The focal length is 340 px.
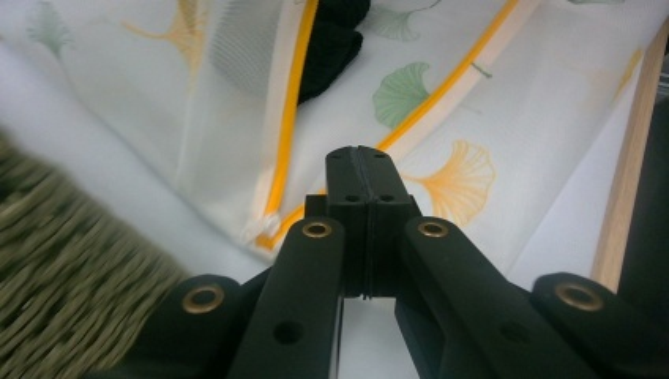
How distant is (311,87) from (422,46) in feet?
0.27

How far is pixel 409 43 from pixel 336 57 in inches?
2.14

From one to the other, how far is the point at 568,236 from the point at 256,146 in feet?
0.51

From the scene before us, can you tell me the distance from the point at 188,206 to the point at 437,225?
0.16 meters

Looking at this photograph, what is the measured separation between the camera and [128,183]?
0.21m

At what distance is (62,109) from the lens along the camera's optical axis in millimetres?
262

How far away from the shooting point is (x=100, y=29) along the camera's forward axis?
0.32m

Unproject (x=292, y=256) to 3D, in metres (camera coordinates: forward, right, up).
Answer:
(0.068, -0.008, -0.013)

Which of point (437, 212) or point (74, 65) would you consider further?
point (74, 65)

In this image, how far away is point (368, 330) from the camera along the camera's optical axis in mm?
144

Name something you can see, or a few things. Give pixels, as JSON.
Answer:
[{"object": "zipper", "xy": [292, 101]}]

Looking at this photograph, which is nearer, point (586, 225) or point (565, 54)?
point (586, 225)

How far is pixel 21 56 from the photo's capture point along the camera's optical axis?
31.3 cm

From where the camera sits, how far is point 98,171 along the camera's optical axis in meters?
0.22

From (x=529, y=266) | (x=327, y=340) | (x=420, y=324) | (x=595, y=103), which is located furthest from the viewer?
(x=595, y=103)

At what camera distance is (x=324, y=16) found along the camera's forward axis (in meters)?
0.24

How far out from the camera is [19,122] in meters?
0.26

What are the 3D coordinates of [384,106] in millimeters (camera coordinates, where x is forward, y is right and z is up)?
(210, 30, 51)
